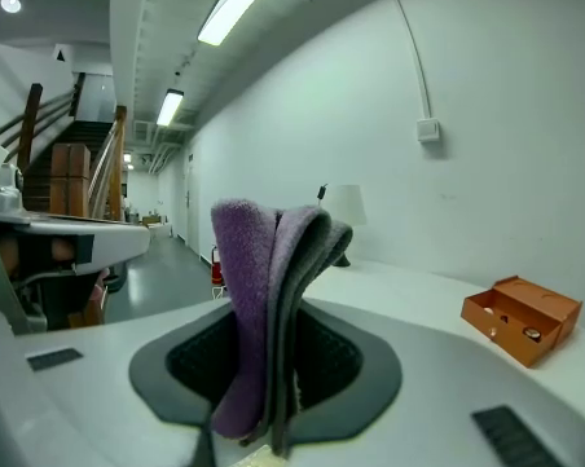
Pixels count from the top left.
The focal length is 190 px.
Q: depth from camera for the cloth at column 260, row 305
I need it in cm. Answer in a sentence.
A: The distance from the camera to the cloth at column 260, row 305 is 8.7 cm.
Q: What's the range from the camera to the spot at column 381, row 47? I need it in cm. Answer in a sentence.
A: Judging by eye, the spot at column 381, row 47 is 69.1 cm from the camera.
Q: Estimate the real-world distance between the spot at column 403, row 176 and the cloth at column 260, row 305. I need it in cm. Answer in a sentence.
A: As the crow flies, the spot at column 403, row 176 to the cloth at column 260, row 305 is 91.0 cm.
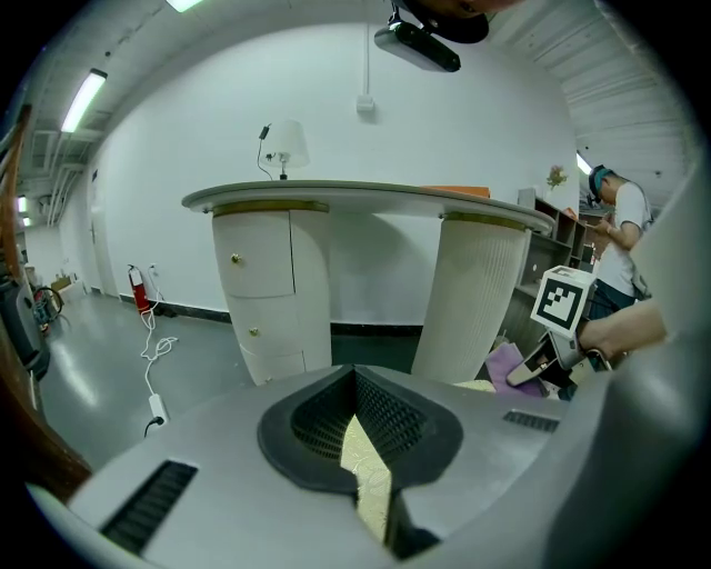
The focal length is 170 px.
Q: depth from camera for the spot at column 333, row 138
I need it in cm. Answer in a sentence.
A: The distance from the camera to the spot at column 333, row 138 is 69.0 cm.
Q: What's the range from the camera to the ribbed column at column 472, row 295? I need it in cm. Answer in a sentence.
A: Judging by eye, the ribbed column at column 472, row 295 is 43.7 cm from the camera.
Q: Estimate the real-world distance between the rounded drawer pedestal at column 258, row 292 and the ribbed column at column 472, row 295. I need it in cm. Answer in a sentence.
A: As the crow flies, the rounded drawer pedestal at column 258, row 292 to the ribbed column at column 472, row 295 is 60.8 cm.
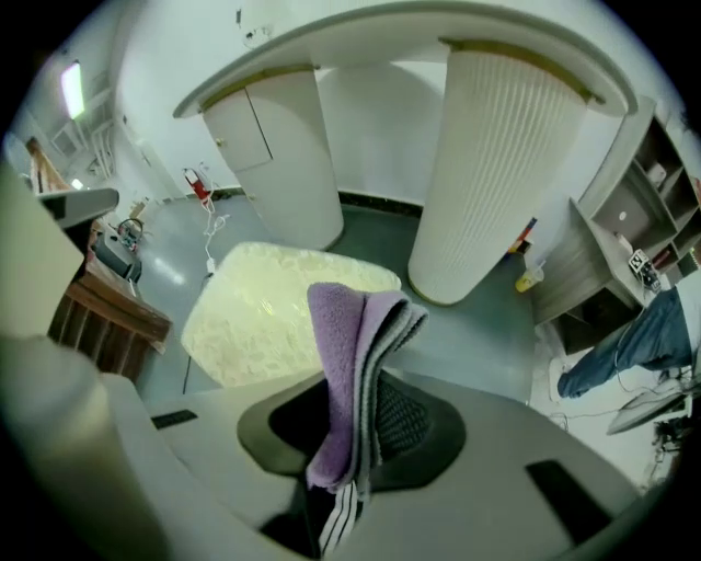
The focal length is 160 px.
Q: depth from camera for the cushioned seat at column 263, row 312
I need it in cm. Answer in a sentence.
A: The distance from the camera to the cushioned seat at column 263, row 312 is 21.2 cm.
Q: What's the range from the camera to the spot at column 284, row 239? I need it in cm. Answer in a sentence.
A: Judging by eye, the spot at column 284, row 239 is 72.3 cm from the camera.
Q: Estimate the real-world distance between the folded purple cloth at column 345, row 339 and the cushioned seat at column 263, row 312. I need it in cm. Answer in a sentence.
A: As the crow flies, the folded purple cloth at column 345, row 339 to the cushioned seat at column 263, row 312 is 17.5 cm.
